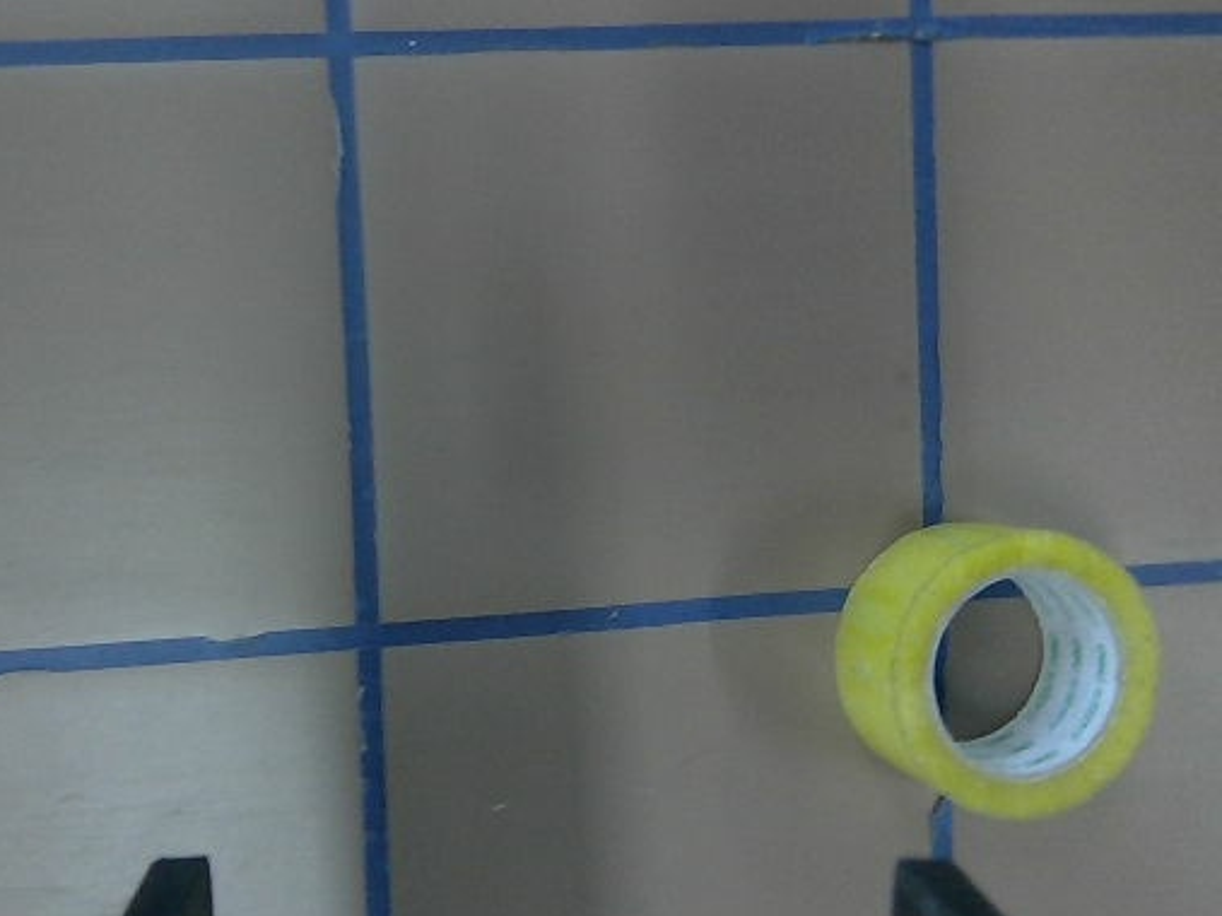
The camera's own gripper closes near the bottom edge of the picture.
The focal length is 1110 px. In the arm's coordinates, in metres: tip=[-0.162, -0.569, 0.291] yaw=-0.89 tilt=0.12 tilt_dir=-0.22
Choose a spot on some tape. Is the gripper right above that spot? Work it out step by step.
Tape: pixel (1081, 726)
Spot straight below the gripper: (420, 602)
Gap right in the image ≈ 0.263 m
Gap up in the image ≈ -0.052 m
Image right, in the arm's axes = (cos(yaw), sin(yaw)) = (cos(-0.89), sin(-0.89)) = (0.629, -0.777)
Image up, in the arm's axes = (-sin(yaw), cos(yaw)) = (0.777, 0.629)
Move = gap right × image right + gap up × image up = 0.263 × (0.629, -0.777) + (-0.052) × (0.777, 0.629) = (0.125, -0.237) m
Goal = tip + move = (-0.162, -0.569) + (0.125, -0.237) = (-0.037, -0.806) m
Distance to move = √(0.125² + (-0.237)²) = 0.268 m
Lined up (within 0.02 m)? 0.268 ≥ 0.02, so no
